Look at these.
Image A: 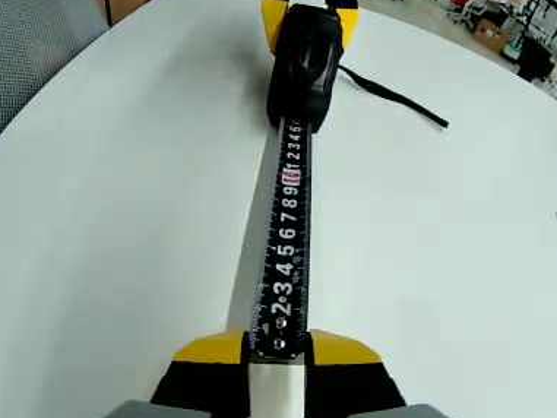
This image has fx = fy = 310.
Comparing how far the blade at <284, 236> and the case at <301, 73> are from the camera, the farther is the case.
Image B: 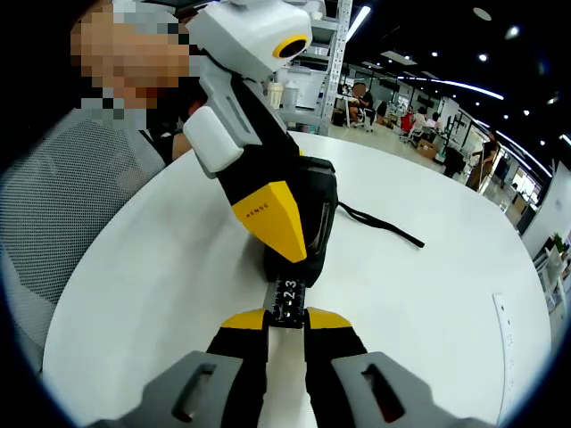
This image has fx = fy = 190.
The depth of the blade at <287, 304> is 12 centimetres.
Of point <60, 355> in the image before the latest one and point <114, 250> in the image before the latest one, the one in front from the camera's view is point <60, 355> in the image before the latest one.
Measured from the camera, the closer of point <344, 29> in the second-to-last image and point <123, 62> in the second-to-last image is point <344, 29> in the second-to-last image.
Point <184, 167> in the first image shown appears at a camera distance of 20 centimetres.
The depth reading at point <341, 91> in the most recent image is 353 centimetres.
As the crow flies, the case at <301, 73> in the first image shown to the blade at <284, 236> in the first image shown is 11 centimetres.
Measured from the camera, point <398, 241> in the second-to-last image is 19 centimetres away.
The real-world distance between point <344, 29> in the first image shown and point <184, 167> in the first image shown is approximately 17 centimetres.
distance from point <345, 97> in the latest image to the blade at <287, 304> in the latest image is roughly 444 centimetres
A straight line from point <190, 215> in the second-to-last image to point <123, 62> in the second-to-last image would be 20 centimetres long.
